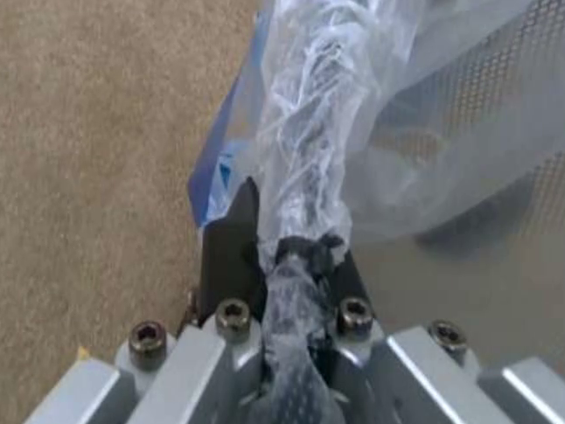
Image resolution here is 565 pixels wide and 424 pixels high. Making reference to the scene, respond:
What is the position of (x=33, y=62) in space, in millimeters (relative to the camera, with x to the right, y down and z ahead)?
(-239, -109, 381)

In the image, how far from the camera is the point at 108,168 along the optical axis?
37.3cm

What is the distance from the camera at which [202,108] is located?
1.425 feet

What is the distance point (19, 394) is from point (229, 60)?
0.323 m

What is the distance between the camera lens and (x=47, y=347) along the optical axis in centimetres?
30.2

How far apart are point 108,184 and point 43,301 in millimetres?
95

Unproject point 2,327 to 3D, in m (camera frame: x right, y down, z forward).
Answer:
(-0.211, 0.066, 0.294)

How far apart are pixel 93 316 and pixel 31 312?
46 mm

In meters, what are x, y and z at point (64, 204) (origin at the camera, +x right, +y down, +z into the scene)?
(-0.188, -0.005, 0.345)

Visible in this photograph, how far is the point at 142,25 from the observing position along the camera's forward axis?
44.5 cm

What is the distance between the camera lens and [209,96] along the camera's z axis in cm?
44.4

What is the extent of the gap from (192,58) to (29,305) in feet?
0.831

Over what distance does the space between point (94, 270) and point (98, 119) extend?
0.116m

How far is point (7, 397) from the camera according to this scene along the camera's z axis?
281 millimetres

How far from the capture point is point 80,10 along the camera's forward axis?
0.423 meters

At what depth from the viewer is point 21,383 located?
28.7 centimetres

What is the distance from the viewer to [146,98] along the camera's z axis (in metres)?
0.414
